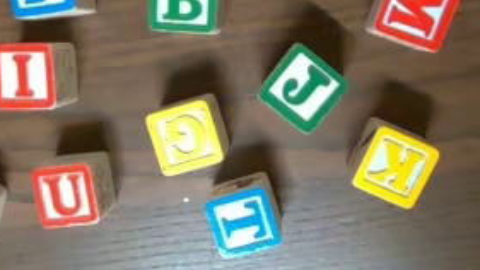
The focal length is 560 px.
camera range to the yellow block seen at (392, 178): 9.9 inches.
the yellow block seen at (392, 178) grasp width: 1.2 inches.
